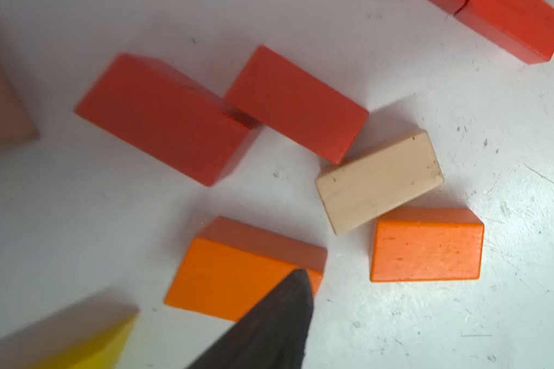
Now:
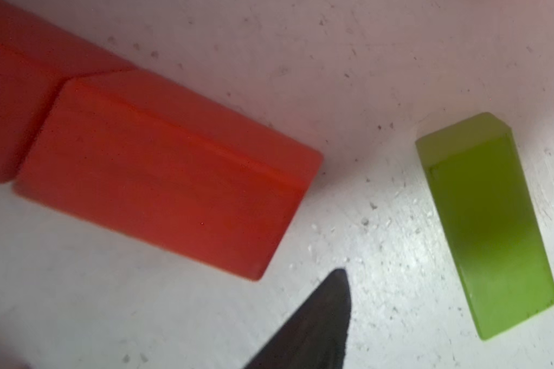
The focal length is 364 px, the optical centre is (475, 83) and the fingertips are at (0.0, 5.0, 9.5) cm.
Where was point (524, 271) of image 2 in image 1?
out of view
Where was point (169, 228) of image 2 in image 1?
[517, 32]
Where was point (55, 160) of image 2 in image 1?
out of view
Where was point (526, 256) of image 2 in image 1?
out of view
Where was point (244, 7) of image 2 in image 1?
out of view
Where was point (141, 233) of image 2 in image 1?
[511, 30]
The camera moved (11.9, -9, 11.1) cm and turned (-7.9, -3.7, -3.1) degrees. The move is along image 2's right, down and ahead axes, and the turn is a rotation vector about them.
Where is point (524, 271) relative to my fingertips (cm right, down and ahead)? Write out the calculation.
Match in image 1: out of view, so can't triangulate
Depth by eye ≈ 11.9 cm
Right of the camera ≈ 1.6 cm
Down from the camera ≈ 5.8 cm
Offset = (right, down, depth) - fingertips = (1.6, 5.8, 11.9) - (0.0, 5.0, 9.5) = (1.6, 0.8, 2.4) cm
Is that point where the fingertips would close? no
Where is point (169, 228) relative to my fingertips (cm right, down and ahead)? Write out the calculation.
Match in image 1: (517, 32)
Lens distortion: small
Corrected for the turn = (517, 32) rotated by (7.9, 3.7, 3.1) degrees = (547, -18)
Parallax in x = 547 - 169 = 378 px
Pixels from centre = 547 - 475 = 72 px
Depth = (focal length · move right - pixels from centre · move ahead) / parallax = (364 · 11.9 - 72 · 11.1) / 378 = (4331.6 - 799.2) / 378 = 3532.4 / 378 = 9.3 cm
Right of the camera ≈ -7.9 cm
Down from the camera ≈ 3.5 cm
Offset = (right, down, depth) - fingertips = (-7.9, 3.5, 9.3) - (0.0, 5.0, 9.5) = (-7.9, -1.5, -0.2) cm
Is that point where the fingertips would close? no
